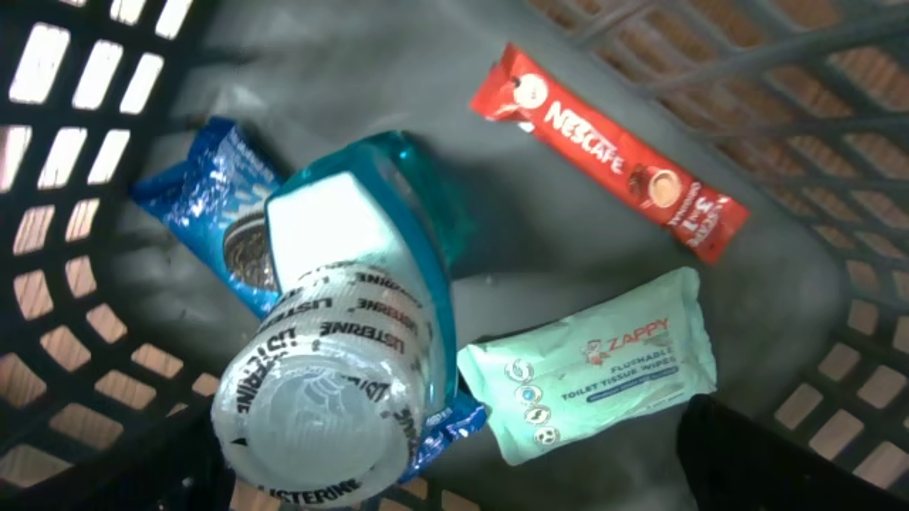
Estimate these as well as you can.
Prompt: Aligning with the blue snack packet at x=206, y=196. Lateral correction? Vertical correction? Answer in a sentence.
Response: 11.4 cm left and 0.5 cm up should do it.

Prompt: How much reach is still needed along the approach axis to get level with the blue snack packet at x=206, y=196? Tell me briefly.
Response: Roughly 12.8 cm.

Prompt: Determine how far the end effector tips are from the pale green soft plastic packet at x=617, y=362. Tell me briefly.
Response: approx 16.5 cm

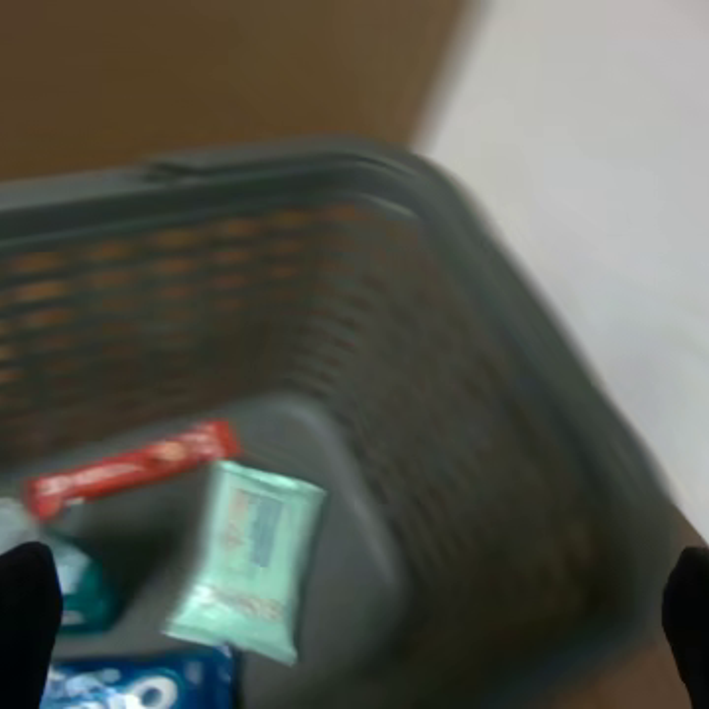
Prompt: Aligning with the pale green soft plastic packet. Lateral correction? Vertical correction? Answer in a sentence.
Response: 8.2 cm left and 27.4 cm down should do it.

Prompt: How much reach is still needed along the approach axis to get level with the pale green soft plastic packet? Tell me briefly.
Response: Roughly 24.8 cm.

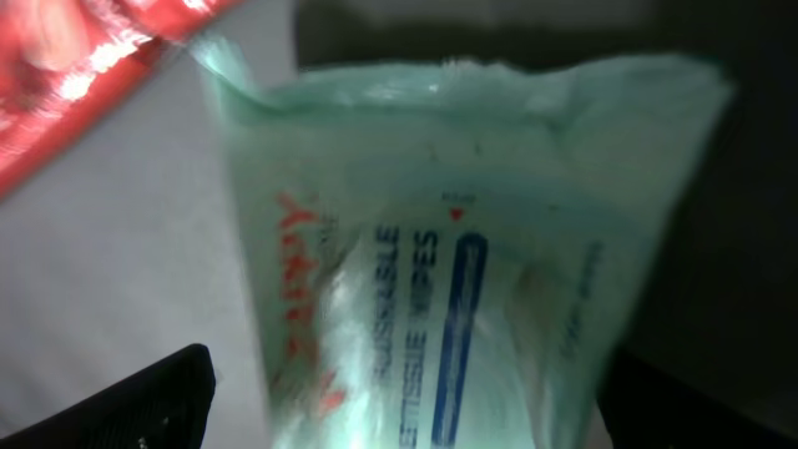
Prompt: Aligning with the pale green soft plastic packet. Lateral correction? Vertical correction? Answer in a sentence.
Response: 1.0 cm right and 5.0 cm up should do it.

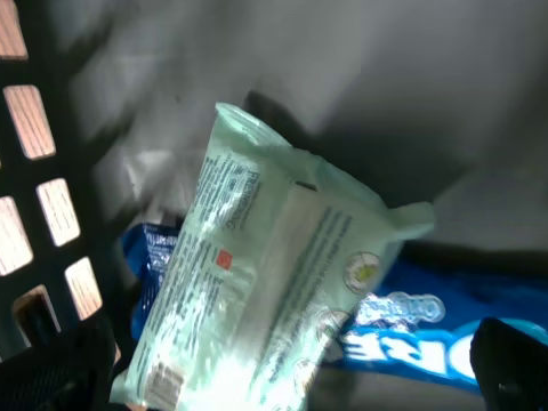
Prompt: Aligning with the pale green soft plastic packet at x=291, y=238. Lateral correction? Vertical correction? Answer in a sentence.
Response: 0.1 cm right and 1.1 cm up should do it.

